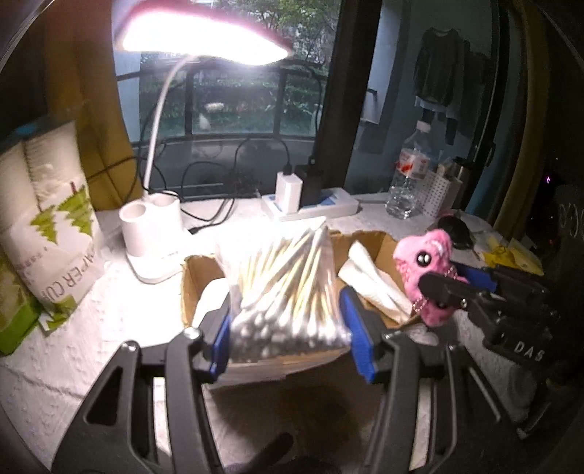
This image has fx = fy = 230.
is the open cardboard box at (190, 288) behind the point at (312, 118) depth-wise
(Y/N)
N

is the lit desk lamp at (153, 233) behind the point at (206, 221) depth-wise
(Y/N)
N

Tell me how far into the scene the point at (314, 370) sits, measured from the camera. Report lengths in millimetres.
193 millimetres

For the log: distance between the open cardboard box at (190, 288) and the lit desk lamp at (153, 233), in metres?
0.115 metres

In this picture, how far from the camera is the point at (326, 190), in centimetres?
46.6 centimetres

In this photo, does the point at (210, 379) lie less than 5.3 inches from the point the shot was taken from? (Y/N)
Y

